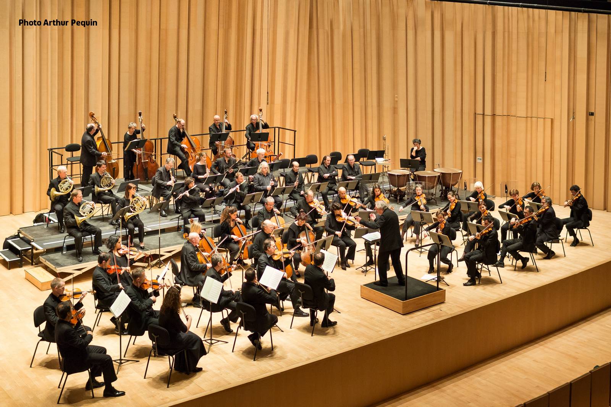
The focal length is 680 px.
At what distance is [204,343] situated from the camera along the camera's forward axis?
7438 millimetres

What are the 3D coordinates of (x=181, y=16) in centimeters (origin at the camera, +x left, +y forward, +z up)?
(241, 1327, 366)

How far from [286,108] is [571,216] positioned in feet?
21.2

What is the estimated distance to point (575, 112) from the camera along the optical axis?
14219 millimetres

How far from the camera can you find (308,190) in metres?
10.6

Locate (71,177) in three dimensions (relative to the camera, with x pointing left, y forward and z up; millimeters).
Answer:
(4187, 12164, 458)

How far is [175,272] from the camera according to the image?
8.06m

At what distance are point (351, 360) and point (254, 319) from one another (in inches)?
42.6

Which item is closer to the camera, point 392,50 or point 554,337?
point 554,337

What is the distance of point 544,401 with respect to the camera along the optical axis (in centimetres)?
577

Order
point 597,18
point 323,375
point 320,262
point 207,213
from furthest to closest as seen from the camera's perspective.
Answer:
1. point 597,18
2. point 207,213
3. point 320,262
4. point 323,375

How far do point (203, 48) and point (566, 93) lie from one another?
7592 mm

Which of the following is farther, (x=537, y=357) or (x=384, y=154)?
(x=384, y=154)

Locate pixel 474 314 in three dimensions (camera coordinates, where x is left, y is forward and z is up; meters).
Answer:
(-1.89, 7.61, -1.24)

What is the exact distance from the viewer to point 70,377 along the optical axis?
657 cm

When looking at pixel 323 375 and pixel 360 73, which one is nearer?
pixel 323 375

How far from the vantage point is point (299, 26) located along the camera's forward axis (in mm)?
14836

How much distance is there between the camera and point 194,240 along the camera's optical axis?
315 inches

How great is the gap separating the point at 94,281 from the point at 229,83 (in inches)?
304

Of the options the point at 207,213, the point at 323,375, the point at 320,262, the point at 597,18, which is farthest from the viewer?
the point at 597,18

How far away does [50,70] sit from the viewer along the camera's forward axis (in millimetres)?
11906

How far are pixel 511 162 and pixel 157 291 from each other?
1018 cm

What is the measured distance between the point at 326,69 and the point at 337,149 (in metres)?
1.80
